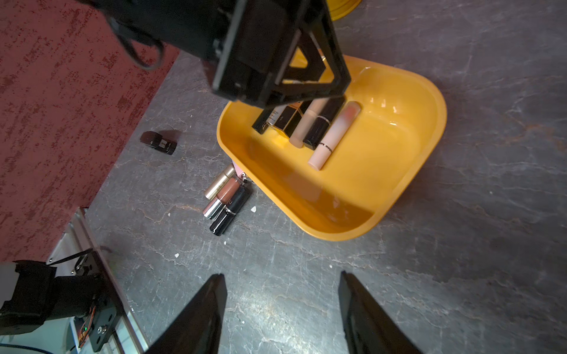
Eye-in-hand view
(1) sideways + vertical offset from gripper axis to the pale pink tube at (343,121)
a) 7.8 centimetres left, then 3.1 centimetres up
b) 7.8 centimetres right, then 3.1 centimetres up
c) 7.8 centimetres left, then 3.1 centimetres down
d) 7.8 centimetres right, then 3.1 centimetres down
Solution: b
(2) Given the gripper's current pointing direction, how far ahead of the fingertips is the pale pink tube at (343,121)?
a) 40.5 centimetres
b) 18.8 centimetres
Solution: b
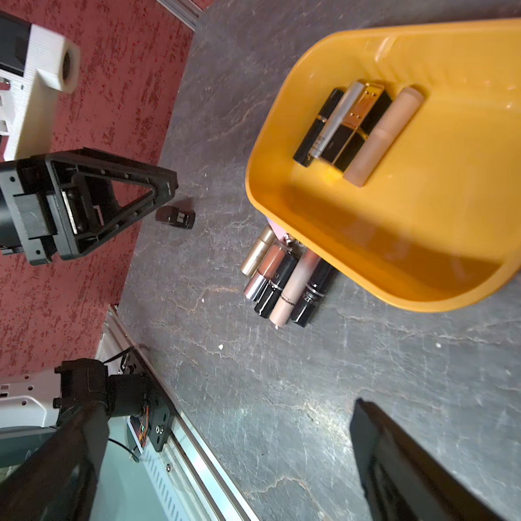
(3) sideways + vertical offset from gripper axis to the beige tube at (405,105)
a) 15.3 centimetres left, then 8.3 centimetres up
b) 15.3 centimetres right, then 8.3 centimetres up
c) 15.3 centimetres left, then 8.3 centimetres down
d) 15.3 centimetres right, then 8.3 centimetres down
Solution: b
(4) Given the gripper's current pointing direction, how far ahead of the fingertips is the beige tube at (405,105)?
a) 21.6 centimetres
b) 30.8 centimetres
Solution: a
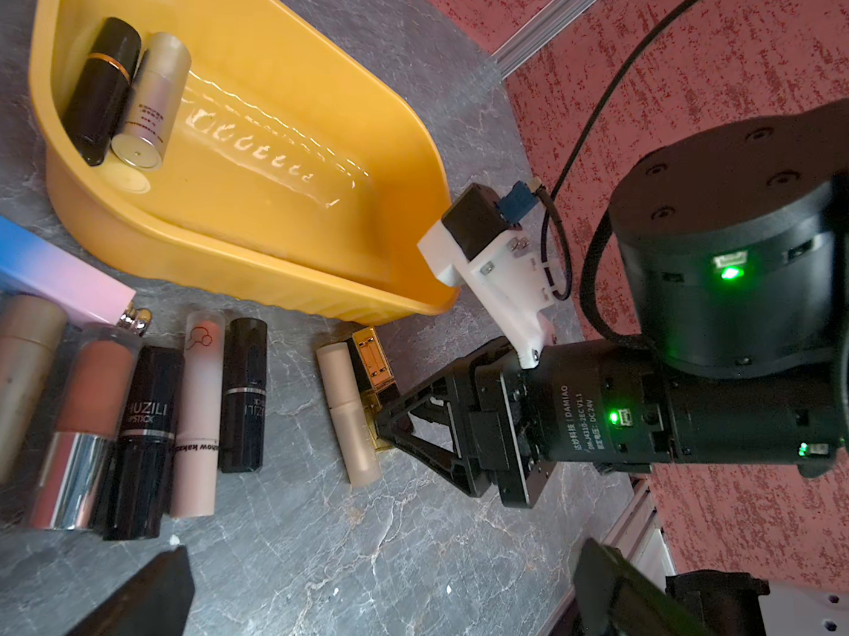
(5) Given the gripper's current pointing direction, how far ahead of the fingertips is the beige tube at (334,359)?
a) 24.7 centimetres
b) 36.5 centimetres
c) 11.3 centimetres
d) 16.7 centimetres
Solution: d
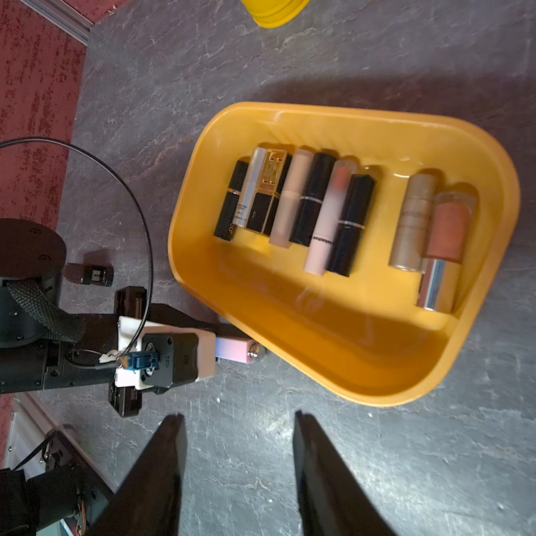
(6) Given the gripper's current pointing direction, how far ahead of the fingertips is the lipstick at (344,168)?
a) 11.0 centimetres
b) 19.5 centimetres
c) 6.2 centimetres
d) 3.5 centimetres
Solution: b
